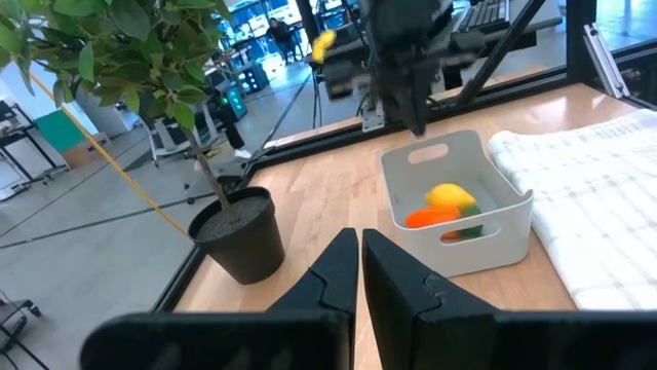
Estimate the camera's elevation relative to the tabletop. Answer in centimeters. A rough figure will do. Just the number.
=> 30
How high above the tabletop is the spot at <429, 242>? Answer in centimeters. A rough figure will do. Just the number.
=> 6
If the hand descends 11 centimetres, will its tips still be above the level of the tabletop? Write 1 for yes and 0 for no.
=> 1
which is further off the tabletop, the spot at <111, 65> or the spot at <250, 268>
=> spot at <111, 65>
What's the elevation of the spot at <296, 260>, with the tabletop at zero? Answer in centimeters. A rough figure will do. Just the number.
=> 0
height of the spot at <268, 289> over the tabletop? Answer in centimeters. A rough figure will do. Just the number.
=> 0
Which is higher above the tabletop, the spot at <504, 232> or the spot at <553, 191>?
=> spot at <504, 232>
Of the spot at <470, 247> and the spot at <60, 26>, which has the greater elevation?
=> spot at <60, 26>
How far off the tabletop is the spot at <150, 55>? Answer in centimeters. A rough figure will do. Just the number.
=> 31
